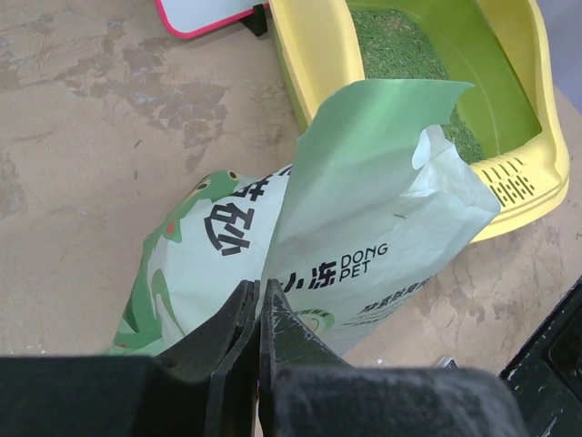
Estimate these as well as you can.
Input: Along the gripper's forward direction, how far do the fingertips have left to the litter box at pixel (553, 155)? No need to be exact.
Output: Estimated 24 cm.
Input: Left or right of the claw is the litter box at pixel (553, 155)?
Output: Easy: right.
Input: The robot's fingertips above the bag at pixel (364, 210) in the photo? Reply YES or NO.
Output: NO.
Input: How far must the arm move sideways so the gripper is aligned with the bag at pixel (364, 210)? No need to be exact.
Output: About 4 cm right, I think.
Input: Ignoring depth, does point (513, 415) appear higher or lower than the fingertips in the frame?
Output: Point (513, 415) is lower in the frame.
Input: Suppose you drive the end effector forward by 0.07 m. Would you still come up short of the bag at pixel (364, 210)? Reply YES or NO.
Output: NO.
